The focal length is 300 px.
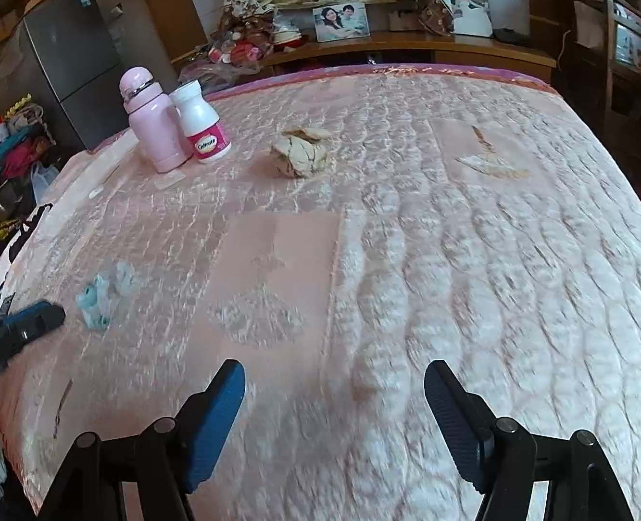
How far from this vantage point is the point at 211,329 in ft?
0.596

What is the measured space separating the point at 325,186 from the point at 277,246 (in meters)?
0.074

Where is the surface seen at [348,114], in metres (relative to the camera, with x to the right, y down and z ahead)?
(0.035, -0.191, 0.352)

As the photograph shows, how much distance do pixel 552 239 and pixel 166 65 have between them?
222.4 centimetres

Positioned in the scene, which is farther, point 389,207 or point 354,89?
point 354,89

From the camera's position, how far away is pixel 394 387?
5.28 inches

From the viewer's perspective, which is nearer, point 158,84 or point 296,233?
point 296,233

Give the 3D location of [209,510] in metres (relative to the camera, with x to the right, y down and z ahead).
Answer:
(-0.061, 0.129, 0.106)

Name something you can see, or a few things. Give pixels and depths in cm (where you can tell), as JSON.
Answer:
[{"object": "pink flask", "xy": [152, 123], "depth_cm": 32.0}, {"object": "crumpled brownish paper ball", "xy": [301, 154], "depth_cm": 24.4}, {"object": "grey fridge", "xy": [68, 63]}, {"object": "pink label", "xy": [208, 143], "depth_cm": 32.9}]

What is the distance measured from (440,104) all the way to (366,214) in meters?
0.242

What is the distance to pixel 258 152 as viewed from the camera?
33.0 centimetres

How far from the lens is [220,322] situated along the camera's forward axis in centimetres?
18.4

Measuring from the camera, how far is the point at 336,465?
115 mm

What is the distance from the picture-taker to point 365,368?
0.473 ft

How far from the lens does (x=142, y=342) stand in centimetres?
18.9

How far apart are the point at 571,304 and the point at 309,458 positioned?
0.176 m

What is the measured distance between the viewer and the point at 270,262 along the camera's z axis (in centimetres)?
20.8

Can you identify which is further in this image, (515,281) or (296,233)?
(296,233)
